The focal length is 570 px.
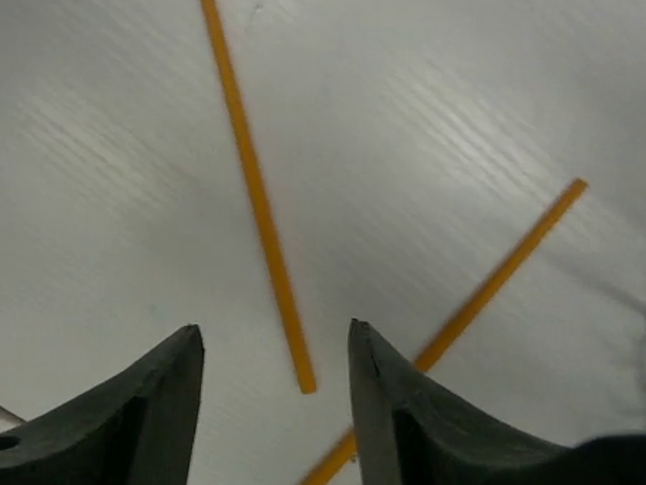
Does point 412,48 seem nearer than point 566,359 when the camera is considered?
Yes

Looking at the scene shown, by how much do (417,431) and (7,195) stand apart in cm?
18.9

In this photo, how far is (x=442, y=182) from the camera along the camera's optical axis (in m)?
0.22

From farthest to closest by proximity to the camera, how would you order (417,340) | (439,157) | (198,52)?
(417,340) > (439,157) > (198,52)

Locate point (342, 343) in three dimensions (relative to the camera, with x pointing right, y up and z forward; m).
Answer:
(0.008, -0.043, 0.239)

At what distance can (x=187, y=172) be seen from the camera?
0.21 m

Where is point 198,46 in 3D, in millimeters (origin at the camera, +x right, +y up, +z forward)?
(-44, 69, 200)

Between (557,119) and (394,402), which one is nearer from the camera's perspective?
(394,402)

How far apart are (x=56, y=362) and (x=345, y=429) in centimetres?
12.7

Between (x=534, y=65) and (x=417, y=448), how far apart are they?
0.18 meters

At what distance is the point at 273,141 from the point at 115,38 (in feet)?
0.21

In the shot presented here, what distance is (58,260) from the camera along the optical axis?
21.6cm

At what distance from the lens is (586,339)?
0.25 m

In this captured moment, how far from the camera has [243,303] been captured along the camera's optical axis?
0.23 m

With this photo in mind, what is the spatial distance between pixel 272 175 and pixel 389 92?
0.05 metres

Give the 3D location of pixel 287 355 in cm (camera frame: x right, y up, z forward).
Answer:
(-1.5, -4.8, 23.8)

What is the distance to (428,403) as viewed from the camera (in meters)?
0.09

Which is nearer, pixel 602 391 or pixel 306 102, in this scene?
pixel 306 102

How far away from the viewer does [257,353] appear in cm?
23.6

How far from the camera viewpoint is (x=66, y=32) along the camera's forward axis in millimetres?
194

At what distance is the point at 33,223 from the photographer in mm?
211

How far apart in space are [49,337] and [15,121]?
0.09m

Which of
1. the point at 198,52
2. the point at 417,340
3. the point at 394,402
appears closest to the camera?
the point at 394,402
